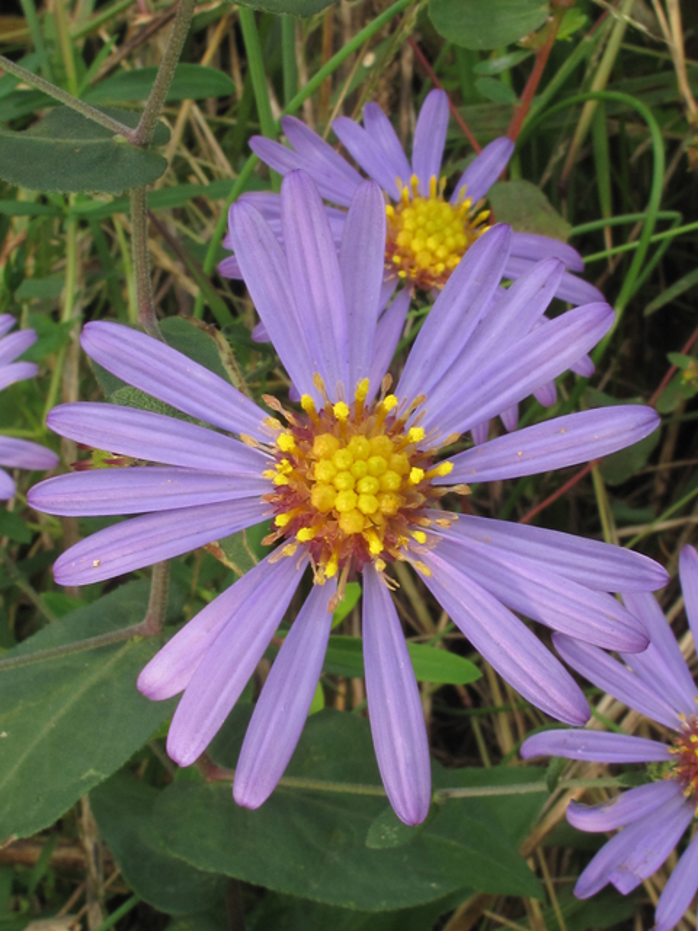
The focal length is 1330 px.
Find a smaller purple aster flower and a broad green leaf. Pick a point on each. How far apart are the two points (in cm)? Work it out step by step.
Smaller purple aster flower: at (409, 198), depth ≈ 11.0 cm
Broad green leaf: at (339, 831), depth ≈ 9.2 cm
Difference in the image plane ≈ 4.8 cm
Depth difference = 11.0 - 9.2 = 1.8 cm
Total distance = √(difference in the image plane² + depth difference²) = √(4.8² + 1.8²) = 5.1 cm
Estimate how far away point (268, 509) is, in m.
0.08
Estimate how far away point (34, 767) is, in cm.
8.3
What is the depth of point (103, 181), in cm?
7.5
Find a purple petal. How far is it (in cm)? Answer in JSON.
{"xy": [394, 704], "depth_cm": 7.6}
